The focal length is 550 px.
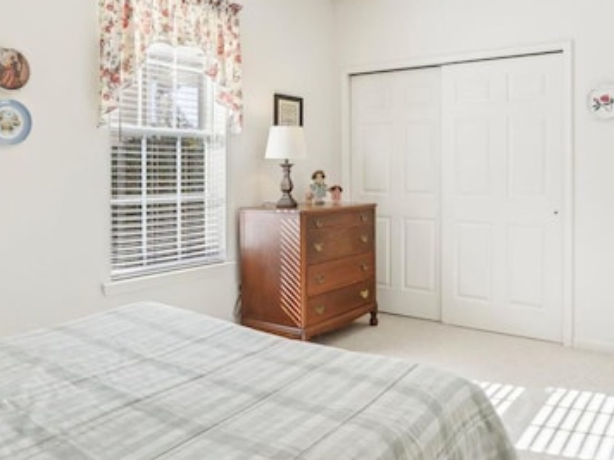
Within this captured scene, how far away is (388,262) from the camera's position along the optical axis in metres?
4.65

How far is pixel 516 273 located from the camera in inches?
156

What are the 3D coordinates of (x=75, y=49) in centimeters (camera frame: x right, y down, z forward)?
(-122, -96, 291)

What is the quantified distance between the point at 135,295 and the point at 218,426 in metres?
2.16

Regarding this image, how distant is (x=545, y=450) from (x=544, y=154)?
82.7 inches

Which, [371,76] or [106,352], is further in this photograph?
[371,76]

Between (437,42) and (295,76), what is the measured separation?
1136 millimetres

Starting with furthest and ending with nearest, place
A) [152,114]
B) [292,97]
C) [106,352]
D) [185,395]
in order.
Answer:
[292,97]
[152,114]
[106,352]
[185,395]

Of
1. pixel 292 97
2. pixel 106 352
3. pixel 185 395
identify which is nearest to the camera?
pixel 185 395

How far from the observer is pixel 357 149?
15.4ft

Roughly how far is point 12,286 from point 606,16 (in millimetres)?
3799

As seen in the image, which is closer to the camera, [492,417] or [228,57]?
[492,417]

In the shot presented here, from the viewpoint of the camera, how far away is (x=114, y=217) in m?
3.22

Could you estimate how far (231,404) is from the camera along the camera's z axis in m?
1.41

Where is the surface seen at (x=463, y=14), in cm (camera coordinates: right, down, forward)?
(118, -163, 397)

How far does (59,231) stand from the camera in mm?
2935

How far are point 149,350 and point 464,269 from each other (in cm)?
295

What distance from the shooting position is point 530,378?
3.21 metres

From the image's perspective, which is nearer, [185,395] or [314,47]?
[185,395]

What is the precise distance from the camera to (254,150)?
4.00m

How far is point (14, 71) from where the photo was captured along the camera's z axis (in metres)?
2.67

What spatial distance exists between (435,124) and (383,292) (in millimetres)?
1472

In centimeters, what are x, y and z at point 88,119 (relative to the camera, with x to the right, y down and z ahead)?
(-117, -60, 301)
